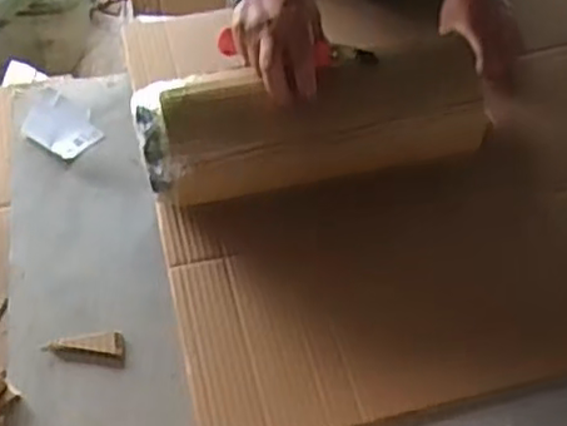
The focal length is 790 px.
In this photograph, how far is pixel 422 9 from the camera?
44.39 inches

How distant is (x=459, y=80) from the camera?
0.845 meters

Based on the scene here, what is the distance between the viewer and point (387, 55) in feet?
2.655

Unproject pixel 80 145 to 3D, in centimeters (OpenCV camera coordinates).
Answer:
(-24.1, -8.0, 95.1)

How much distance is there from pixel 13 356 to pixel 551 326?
1.779 ft

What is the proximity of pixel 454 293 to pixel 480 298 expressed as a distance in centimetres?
2.7

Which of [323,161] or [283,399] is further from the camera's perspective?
[323,161]

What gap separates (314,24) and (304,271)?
0.261m

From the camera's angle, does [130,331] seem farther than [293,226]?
No

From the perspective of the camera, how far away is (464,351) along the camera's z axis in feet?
2.618

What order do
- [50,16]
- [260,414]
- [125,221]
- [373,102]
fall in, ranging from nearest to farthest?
1. [260,414]
2. [373,102]
3. [125,221]
4. [50,16]

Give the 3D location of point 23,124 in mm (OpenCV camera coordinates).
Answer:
(-310, -105, 954)

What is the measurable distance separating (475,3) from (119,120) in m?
0.480

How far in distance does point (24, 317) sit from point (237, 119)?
0.292 metres

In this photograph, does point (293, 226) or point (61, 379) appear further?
point (293, 226)

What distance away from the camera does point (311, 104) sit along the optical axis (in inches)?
32.16

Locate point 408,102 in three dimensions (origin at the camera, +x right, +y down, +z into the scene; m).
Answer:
(0.130, -0.115, 0.821)

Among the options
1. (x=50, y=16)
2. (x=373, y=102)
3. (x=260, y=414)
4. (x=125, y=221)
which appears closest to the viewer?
(x=260, y=414)

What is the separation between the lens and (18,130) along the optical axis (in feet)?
3.128

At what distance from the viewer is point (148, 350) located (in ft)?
2.571

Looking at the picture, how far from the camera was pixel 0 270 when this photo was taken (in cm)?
84.2

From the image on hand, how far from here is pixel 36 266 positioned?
846 millimetres

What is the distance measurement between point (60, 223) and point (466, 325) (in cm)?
45.6
